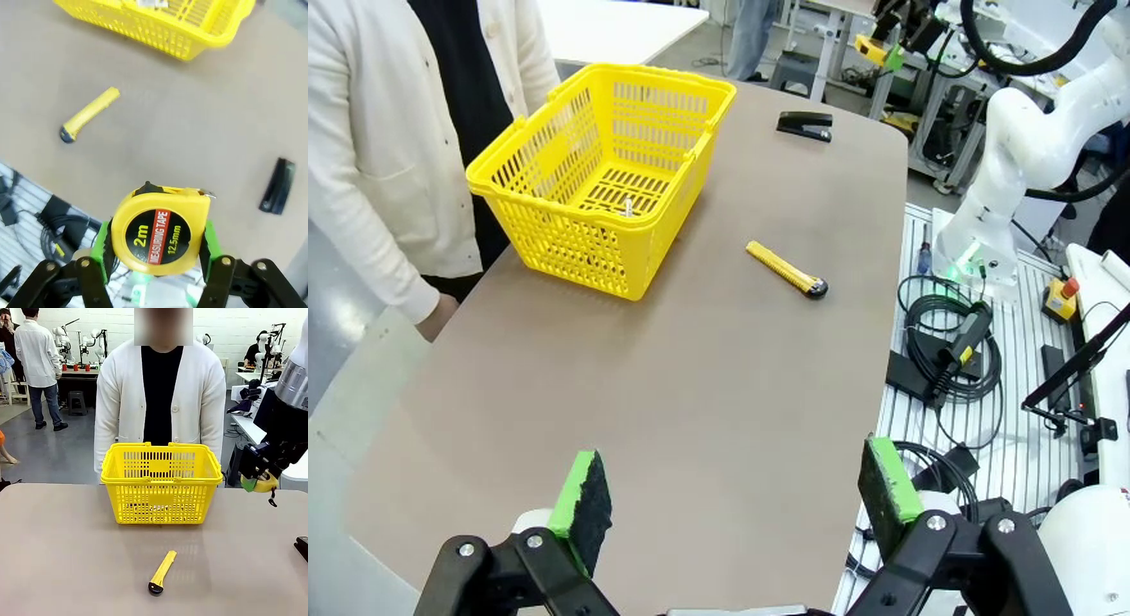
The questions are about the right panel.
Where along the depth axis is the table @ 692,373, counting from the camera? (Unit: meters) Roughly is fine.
roughly 0.58 meters

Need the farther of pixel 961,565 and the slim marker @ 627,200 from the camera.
the slim marker @ 627,200

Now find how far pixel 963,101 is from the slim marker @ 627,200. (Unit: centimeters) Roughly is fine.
roughly 240 centimeters

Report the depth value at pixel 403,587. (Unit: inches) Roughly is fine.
roughly 40 inches

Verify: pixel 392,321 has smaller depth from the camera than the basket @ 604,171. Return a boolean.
false

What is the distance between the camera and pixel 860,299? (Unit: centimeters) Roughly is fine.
roughly 68 centimeters

